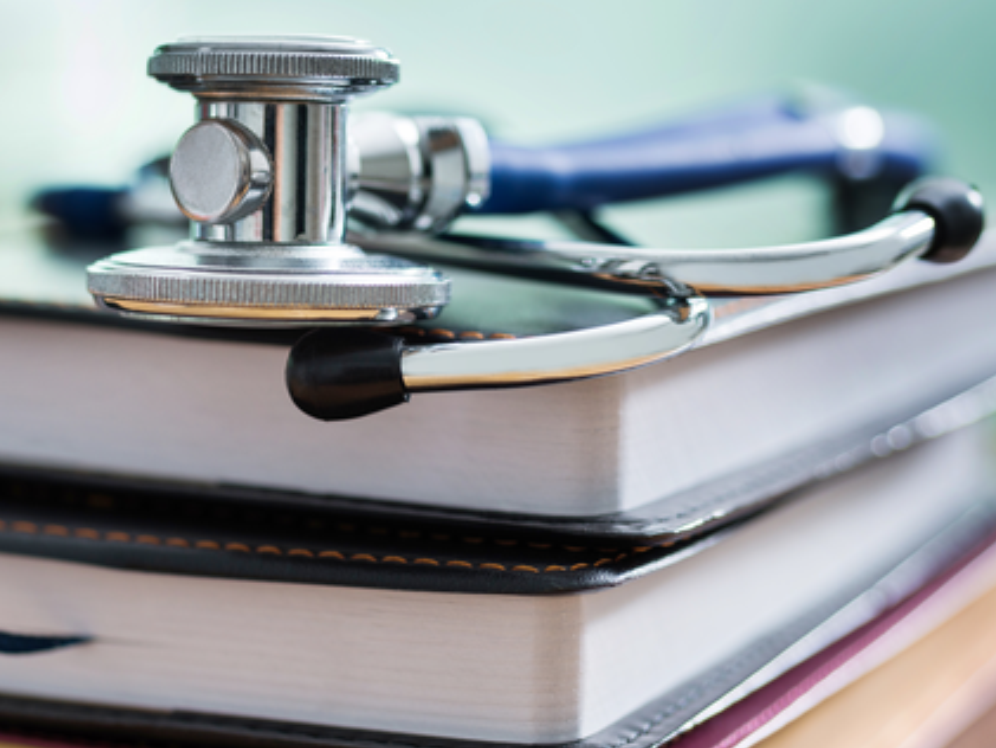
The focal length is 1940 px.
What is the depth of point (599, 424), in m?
0.236
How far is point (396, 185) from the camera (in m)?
0.258
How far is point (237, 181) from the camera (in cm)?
23.1
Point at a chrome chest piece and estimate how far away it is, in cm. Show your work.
Location: (294, 192)
Endpoints: (86, 278), (469, 121)
Span in pixels = √((469 - 86)² + (278 - 121)²) = 414 px
Physical span ≈ 5.0 cm
Depth = focal length × physical span / span in pixels = 1940 × 5.0 / 414 = 23.4 cm
